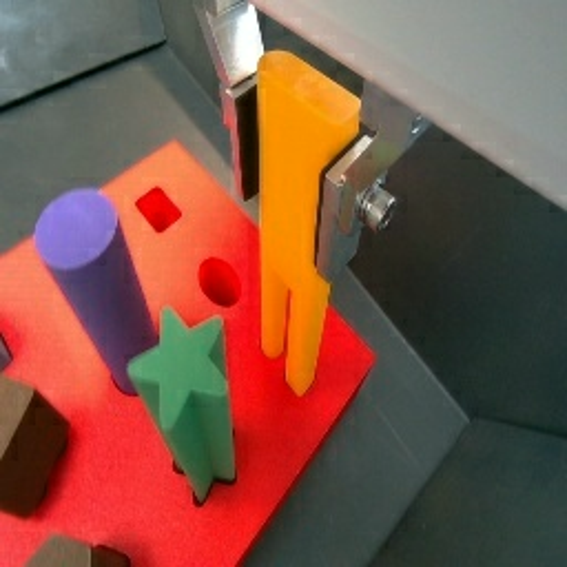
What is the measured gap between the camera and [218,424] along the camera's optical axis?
0.444ft

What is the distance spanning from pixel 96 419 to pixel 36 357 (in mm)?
54

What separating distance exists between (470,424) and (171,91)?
41.7 cm

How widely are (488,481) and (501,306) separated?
0.09m

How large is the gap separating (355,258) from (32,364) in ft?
0.84

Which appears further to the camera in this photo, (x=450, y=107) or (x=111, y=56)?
(x=111, y=56)

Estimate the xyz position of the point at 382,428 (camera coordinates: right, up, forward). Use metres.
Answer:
(0.081, -0.085, 0.267)

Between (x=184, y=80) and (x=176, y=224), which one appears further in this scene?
(x=184, y=80)

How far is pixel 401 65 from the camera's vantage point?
0.07 meters

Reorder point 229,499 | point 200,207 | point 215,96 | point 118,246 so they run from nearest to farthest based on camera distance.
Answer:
1. point 118,246
2. point 229,499
3. point 200,207
4. point 215,96

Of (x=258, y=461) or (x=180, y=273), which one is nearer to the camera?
(x=258, y=461)

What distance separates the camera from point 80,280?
13.9cm

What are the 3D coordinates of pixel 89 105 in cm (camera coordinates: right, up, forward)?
(-22.2, 15.9, 40.6)

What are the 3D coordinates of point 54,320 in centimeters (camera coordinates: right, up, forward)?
(-15.1, -1.9, 23.3)

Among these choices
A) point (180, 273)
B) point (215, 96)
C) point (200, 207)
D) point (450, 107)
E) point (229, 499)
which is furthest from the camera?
point (215, 96)

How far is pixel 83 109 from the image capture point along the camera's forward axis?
0.40 metres

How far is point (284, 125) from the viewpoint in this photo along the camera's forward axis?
12.1 cm

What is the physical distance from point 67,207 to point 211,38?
0.08 m

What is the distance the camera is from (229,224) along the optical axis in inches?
11.00

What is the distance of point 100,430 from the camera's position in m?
0.20

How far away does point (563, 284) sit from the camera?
0.21m

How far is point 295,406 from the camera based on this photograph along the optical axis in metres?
0.22

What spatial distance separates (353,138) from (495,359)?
207 millimetres
